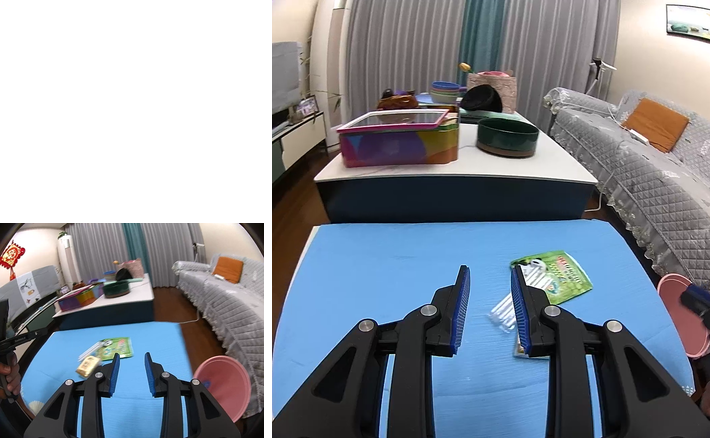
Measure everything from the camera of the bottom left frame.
Q: how much farther is the point at (145, 313) compared to the point at (166, 383)
Options: 519 millimetres | 226 millimetres | 343 millimetres
A: 343 millimetres
Q: Need to know the nearer one: the point at (168, 300) or the point at (208, 277).
Options: the point at (168, 300) | the point at (208, 277)
A: the point at (208, 277)
Q: Which of the two, the point at (189, 288) or the point at (179, 330), is further from the camera?
Options: the point at (179, 330) | the point at (189, 288)
A: the point at (189, 288)
Q: Estimate how far from the lens the point at (137, 339) is.
Options: 187 millimetres | 99 millimetres | 353 millimetres
A: 353 millimetres
